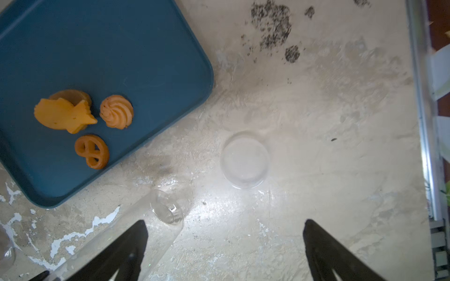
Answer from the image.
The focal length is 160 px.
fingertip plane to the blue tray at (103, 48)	16.6 cm
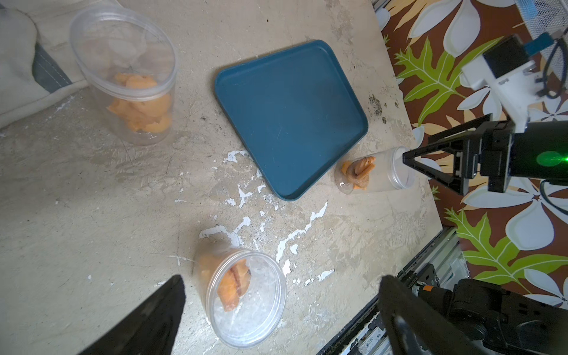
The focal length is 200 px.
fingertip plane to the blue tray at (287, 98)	32.6 cm
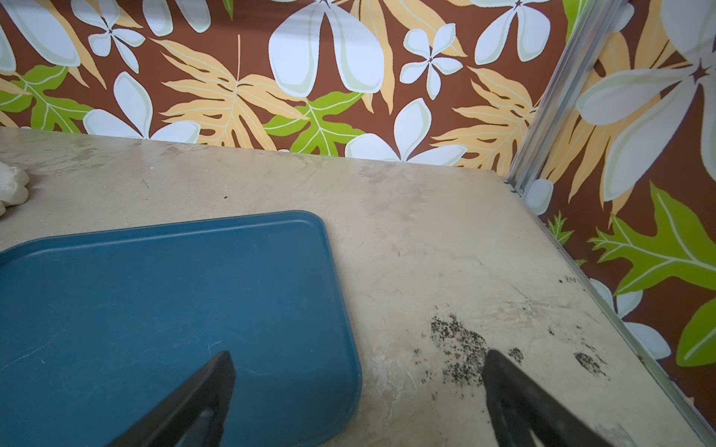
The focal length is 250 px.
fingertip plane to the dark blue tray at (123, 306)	9.7 cm
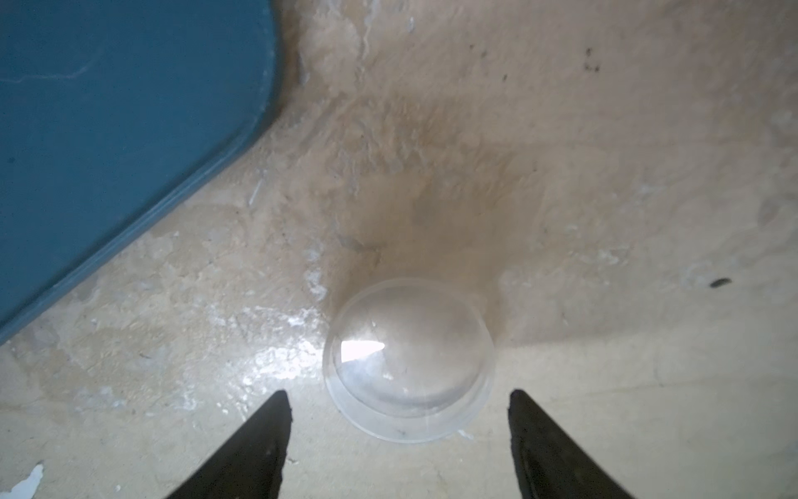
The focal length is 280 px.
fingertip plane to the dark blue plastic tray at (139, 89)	3.8 cm
